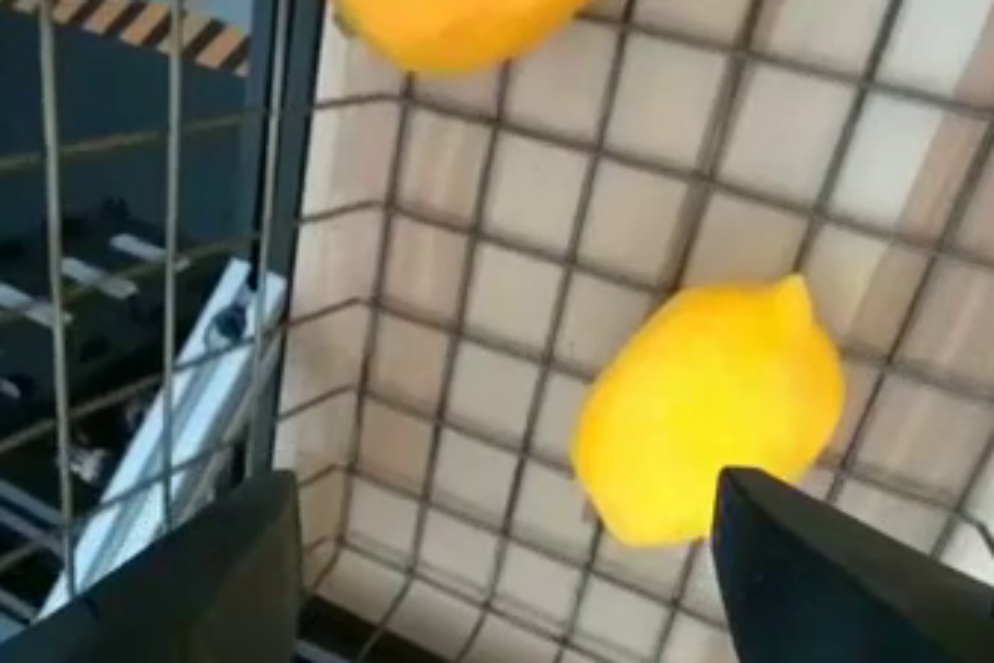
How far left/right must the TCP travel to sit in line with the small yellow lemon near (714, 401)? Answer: Right: 4.6 cm
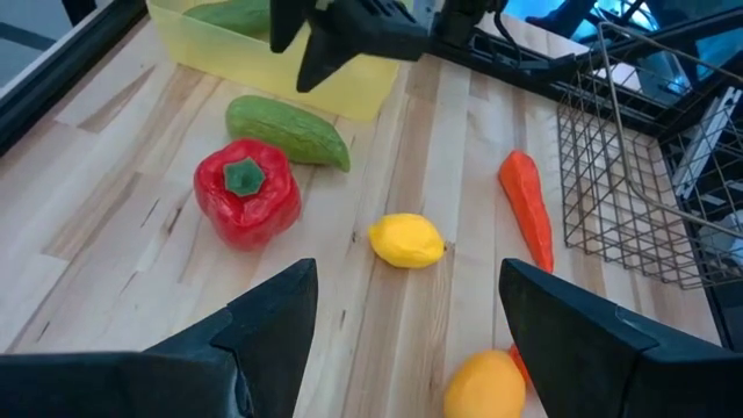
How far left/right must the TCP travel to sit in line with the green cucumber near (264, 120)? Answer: Left: 11.5 cm
